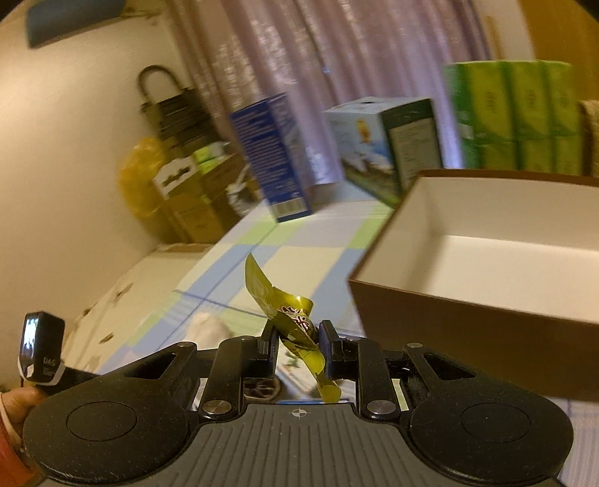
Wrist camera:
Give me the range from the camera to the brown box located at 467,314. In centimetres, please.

Around 18.0 centimetres

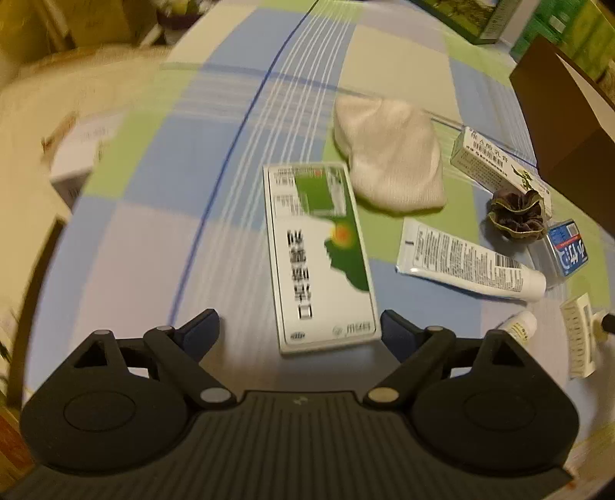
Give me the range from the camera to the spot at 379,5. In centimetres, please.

Around 36.1 centimetres

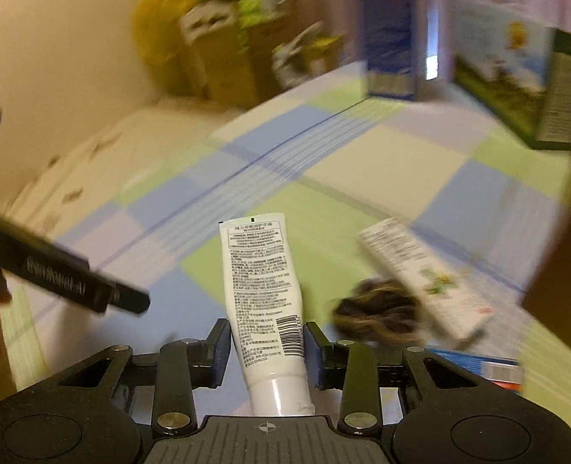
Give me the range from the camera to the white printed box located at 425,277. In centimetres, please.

Around 22.1 centimetres

